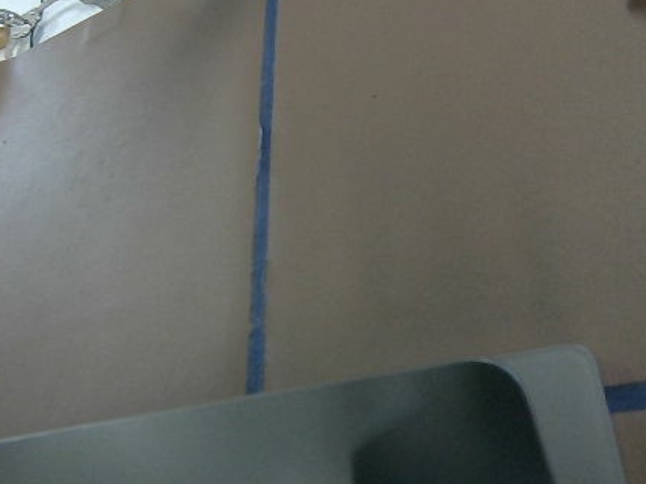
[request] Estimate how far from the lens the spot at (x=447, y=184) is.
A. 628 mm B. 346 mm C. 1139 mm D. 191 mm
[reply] B
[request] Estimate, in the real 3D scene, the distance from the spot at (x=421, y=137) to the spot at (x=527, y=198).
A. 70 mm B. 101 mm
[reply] A
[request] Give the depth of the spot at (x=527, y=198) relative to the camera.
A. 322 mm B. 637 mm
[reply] A
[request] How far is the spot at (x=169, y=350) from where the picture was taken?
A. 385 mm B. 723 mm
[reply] A
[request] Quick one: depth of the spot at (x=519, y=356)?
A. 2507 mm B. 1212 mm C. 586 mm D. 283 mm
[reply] D
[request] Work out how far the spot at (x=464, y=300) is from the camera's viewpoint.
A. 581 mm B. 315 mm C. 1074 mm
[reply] B
